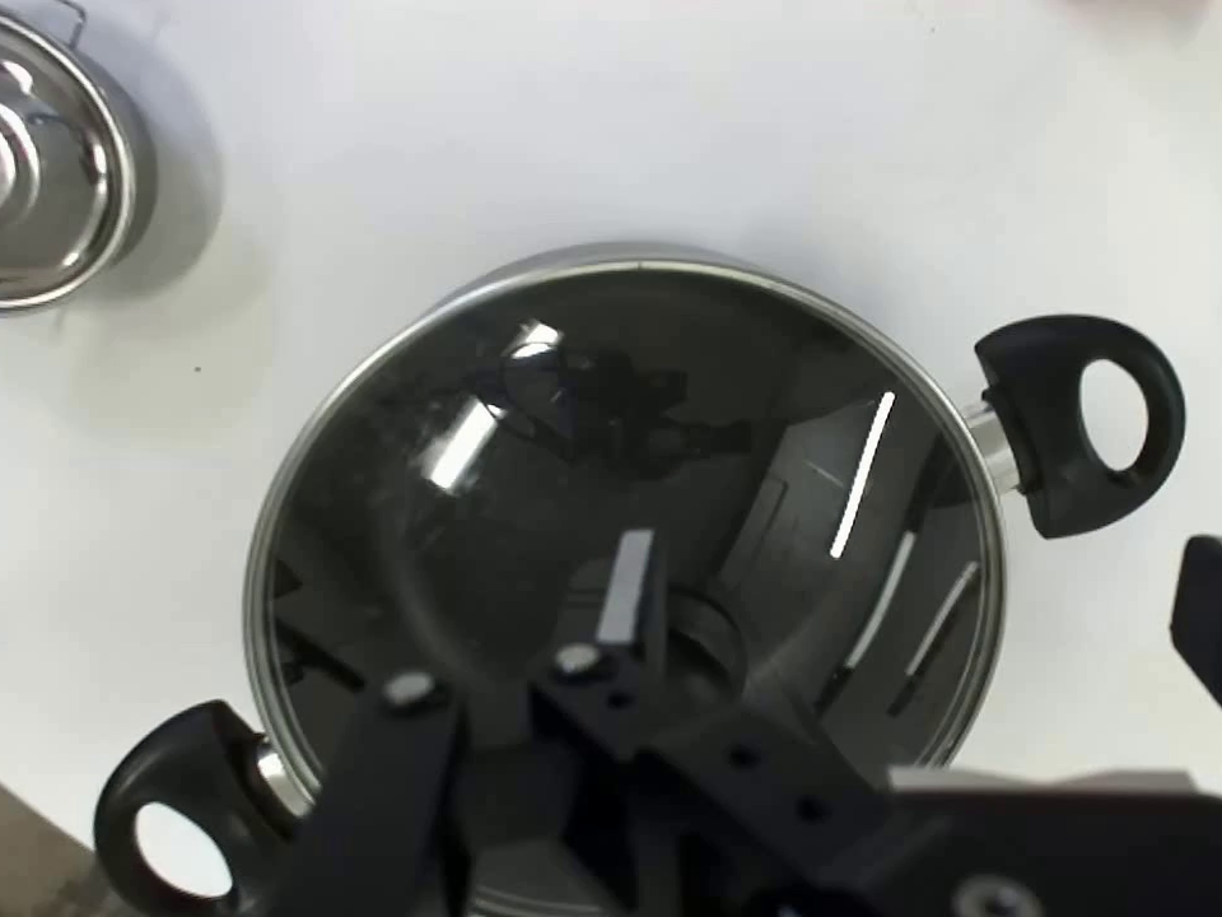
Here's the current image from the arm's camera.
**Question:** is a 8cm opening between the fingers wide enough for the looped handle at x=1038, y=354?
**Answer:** yes

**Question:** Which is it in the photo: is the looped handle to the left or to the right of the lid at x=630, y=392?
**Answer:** right

